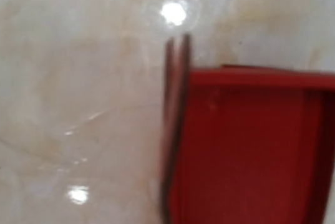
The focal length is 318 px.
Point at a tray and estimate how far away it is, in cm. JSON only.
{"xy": [251, 184], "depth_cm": 17.5}
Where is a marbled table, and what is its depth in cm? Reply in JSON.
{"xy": [64, 120], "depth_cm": 15.6}
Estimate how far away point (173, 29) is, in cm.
15.2
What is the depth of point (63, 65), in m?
0.146
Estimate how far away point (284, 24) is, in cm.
16.3
